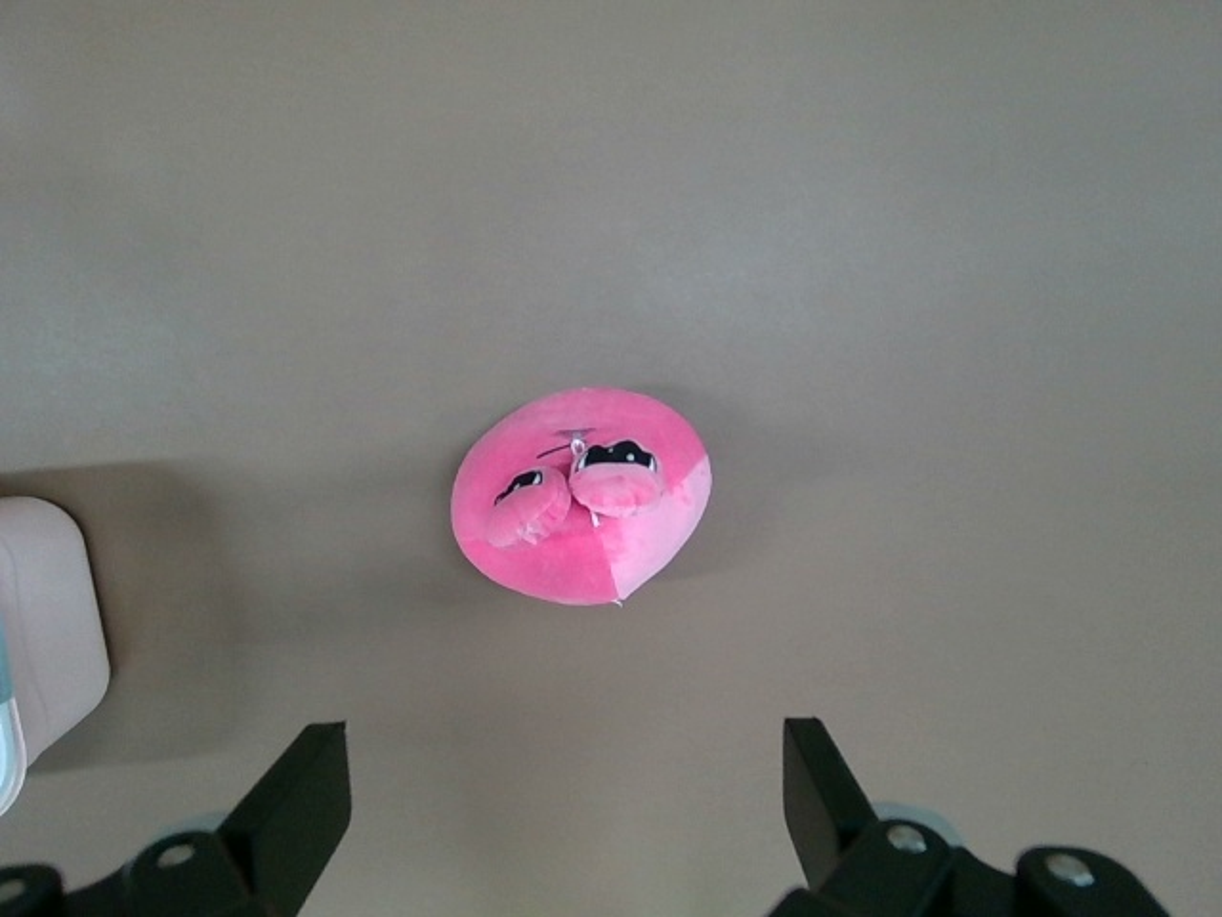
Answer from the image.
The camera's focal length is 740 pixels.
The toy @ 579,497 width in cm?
17.2
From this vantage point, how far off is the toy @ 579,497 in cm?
43.2
